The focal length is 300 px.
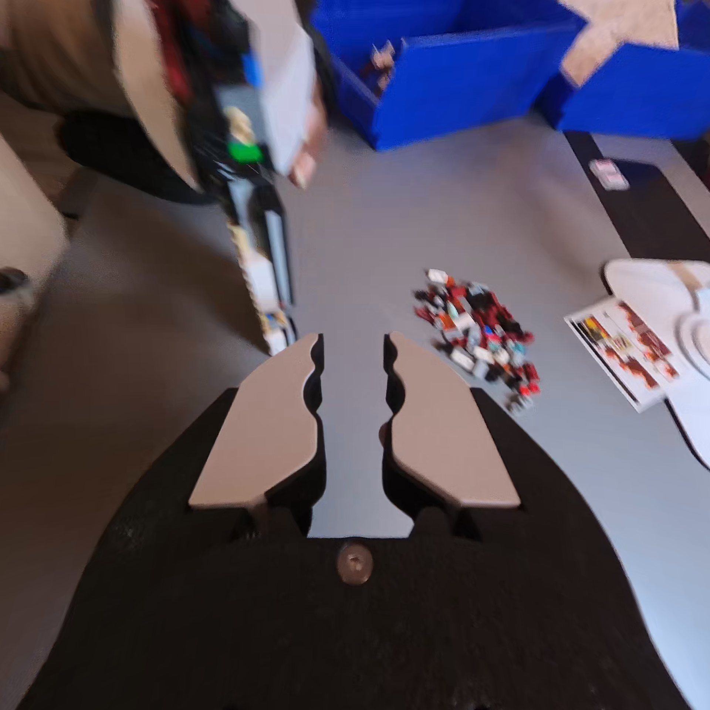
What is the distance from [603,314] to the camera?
294mm

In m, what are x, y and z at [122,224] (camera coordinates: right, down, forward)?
(-0.203, -0.114, 0.260)

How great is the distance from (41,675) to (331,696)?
1.62 inches

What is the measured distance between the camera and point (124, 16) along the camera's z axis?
12.0cm

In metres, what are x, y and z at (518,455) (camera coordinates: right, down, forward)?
(0.040, 0.024, 0.073)

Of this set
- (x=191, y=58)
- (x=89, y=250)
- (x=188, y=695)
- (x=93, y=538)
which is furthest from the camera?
(x=89, y=250)

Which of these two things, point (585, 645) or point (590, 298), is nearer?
point (585, 645)

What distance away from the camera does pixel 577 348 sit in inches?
10.80

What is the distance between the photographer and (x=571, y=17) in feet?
1.167

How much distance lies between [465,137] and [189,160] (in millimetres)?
410

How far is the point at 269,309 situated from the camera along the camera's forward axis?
17.0 centimetres

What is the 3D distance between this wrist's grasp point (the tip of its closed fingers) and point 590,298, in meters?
0.291

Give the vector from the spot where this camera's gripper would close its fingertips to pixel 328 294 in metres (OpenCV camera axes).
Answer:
(-0.023, -0.044, 0.116)

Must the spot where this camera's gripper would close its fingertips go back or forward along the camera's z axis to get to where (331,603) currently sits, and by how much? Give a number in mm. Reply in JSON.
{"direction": "back", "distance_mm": 99}

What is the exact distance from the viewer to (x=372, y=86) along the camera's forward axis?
0.416 metres

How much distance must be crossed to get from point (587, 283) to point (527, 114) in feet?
1.025

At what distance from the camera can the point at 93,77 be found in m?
0.250

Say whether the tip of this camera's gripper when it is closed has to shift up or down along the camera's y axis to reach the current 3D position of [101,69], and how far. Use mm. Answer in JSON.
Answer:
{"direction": "up", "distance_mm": 226}

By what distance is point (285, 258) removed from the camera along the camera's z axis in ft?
0.455

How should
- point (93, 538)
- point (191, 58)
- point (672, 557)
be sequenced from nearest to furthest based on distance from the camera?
point (191, 58) < point (93, 538) < point (672, 557)

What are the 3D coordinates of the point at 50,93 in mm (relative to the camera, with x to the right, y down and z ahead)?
(-280, -241, 275)

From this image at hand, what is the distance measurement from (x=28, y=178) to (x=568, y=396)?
0.460 m

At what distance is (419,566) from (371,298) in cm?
23.2

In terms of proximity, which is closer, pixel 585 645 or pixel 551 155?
pixel 585 645

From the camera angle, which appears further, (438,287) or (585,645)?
(438,287)

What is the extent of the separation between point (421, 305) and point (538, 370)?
0.115 m

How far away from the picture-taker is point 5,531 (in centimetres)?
16.4
